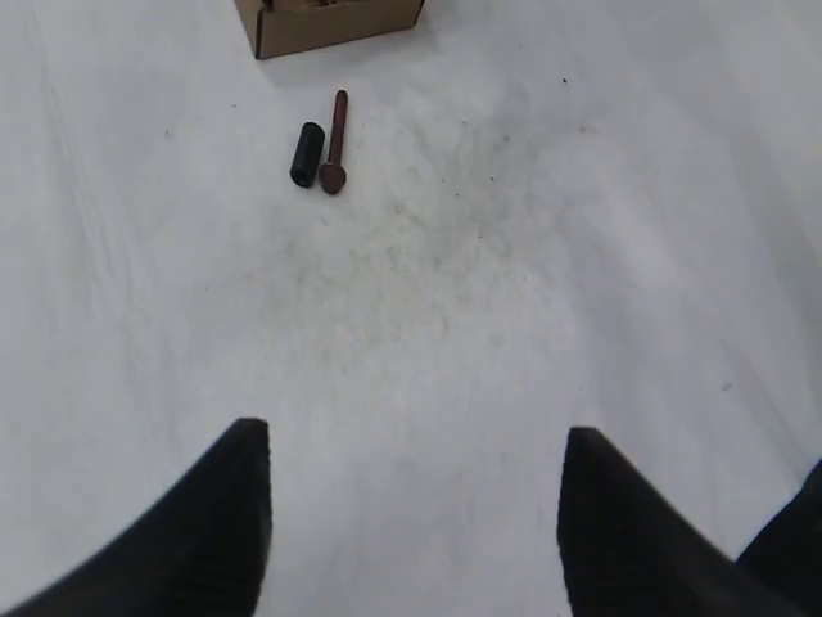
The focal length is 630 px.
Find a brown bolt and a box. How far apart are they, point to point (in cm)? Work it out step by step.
Brown bolt: at (332, 174), depth ~ 41.1 cm
Box: at (280, 26), depth ~ 42.0 cm
Offset in the image plane ~ 10.4 cm
Depth offset = 42.0 - 41.1 = 0.9 cm
Distance = sqrt(offset in the image plane**2 + depth offset**2) = sqrt(10.4**2 + 0.9**2) = 10.4 cm
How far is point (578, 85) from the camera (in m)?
0.520
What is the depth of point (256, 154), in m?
0.417
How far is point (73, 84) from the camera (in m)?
0.404
